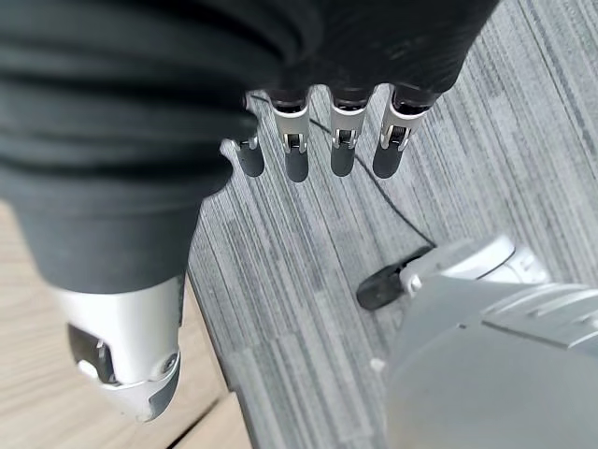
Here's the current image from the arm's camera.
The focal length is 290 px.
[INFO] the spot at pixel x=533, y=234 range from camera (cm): 55
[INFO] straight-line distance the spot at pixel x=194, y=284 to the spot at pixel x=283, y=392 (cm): 31
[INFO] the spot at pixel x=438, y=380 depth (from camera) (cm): 19
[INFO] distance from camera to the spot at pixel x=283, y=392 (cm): 65
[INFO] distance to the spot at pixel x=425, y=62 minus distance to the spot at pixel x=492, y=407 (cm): -7
